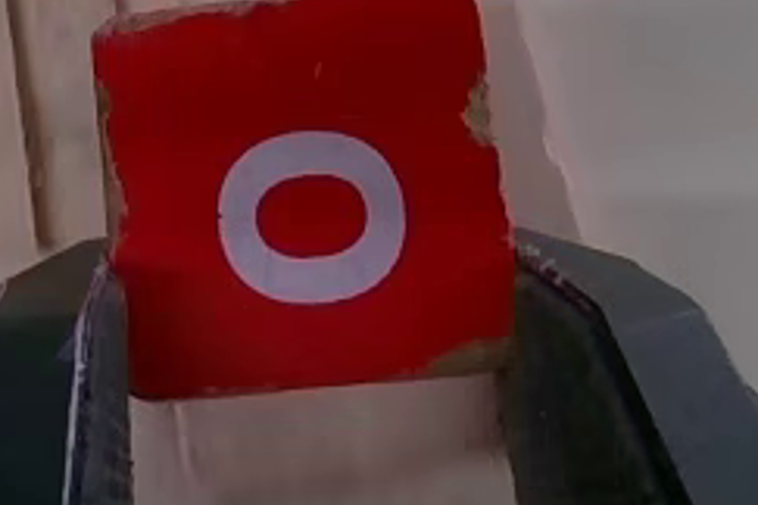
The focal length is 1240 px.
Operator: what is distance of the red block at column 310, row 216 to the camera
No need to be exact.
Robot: 94 millimeters
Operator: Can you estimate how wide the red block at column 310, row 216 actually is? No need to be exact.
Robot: 30 millimeters
